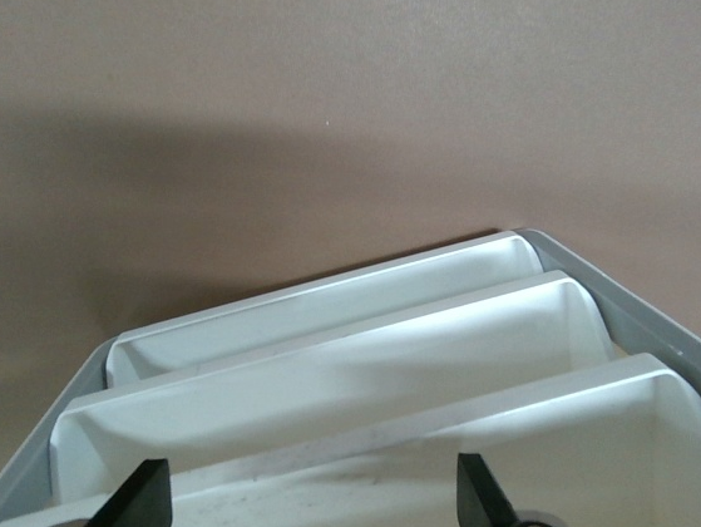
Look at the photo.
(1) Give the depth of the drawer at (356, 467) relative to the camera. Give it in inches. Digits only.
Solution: 6.5
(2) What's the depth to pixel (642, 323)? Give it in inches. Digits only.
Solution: 7.4
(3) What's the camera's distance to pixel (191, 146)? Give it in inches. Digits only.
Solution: 10.6
